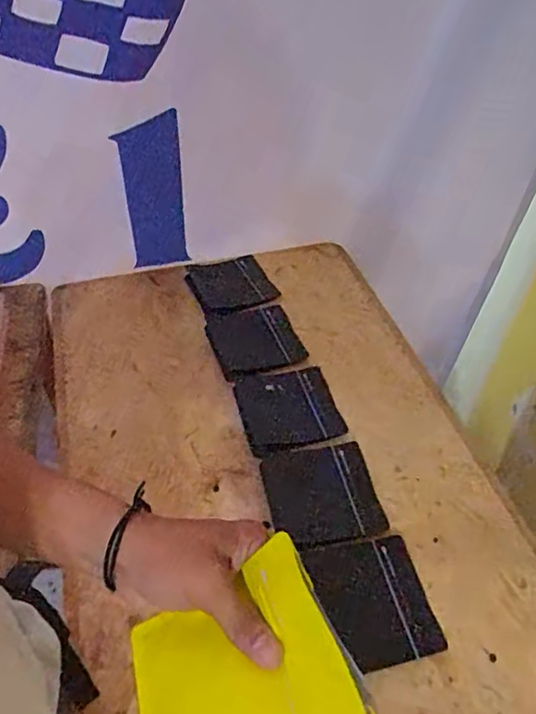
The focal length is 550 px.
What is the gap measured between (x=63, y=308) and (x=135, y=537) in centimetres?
73.3

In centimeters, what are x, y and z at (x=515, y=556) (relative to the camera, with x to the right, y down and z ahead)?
(30.8, 24.9, 70.4)

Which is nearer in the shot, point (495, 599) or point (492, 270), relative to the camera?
point (495, 599)

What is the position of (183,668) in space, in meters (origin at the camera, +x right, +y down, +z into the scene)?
(-0.051, 0.187, 0.335)

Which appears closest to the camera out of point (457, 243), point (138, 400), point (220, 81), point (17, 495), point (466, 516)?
point (17, 495)

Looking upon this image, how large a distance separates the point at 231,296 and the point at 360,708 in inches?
30.86

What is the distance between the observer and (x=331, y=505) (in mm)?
731

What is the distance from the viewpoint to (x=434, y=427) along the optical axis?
837 millimetres

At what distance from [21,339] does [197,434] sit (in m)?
0.38

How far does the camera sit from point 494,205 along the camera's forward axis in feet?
3.86

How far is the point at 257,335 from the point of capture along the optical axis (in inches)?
36.88

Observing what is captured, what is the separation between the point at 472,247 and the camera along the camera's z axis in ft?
4.29

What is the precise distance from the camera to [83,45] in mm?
699

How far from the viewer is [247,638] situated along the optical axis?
12.24 inches

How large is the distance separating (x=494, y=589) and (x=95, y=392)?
2.005 ft

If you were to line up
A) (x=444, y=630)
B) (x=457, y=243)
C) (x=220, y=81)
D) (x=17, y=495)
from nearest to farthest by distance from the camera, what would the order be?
1. (x=17, y=495)
2. (x=444, y=630)
3. (x=220, y=81)
4. (x=457, y=243)

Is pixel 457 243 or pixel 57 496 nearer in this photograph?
pixel 57 496

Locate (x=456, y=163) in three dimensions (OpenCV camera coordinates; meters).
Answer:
(0.377, -0.388, 1.105)

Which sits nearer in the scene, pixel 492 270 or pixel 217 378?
pixel 217 378

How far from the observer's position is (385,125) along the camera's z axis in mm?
1051

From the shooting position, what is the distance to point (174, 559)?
1.088ft

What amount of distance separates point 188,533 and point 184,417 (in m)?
0.48

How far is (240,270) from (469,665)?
0.73 metres
